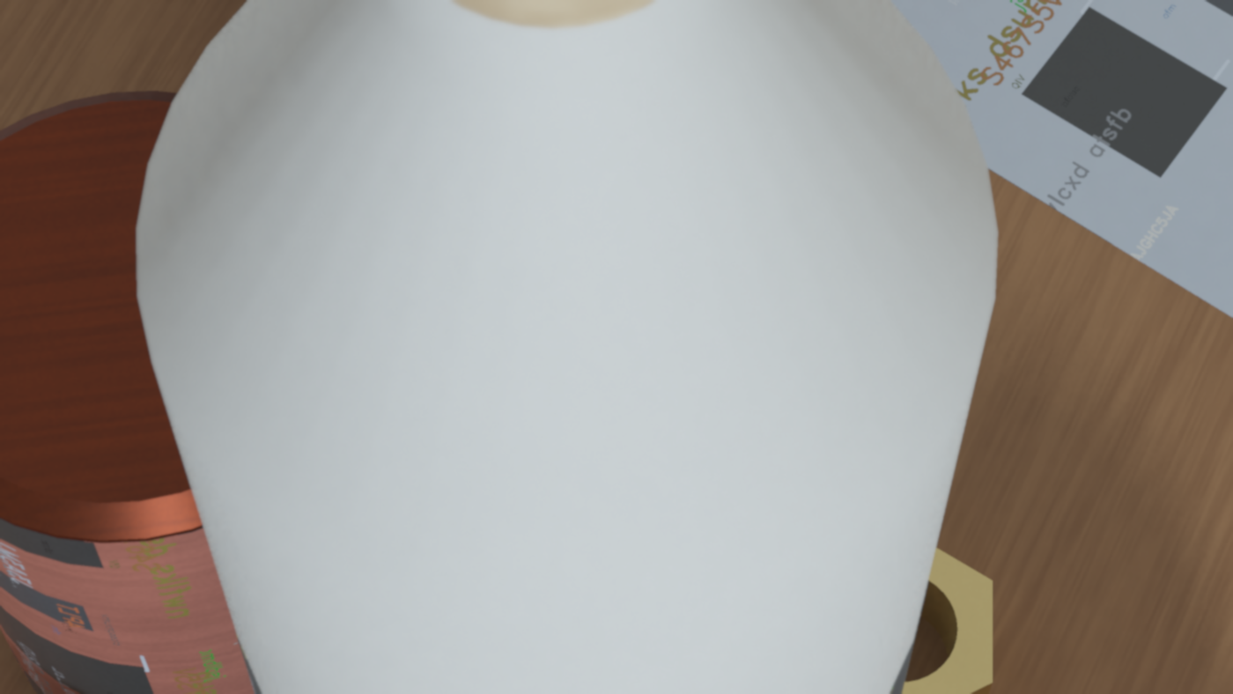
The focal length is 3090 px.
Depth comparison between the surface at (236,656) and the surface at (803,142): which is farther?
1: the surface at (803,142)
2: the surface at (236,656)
2: the surface at (236,656)
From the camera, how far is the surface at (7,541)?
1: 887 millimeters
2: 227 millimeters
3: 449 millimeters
3: 449 millimeters
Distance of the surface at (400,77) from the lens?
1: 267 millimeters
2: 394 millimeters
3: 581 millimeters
1: 267 millimeters
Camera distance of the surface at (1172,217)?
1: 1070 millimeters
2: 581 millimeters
2: 581 millimeters
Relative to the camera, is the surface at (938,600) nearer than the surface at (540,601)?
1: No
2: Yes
1: No
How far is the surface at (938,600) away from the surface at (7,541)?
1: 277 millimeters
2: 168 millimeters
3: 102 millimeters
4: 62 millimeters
2: 168 millimeters
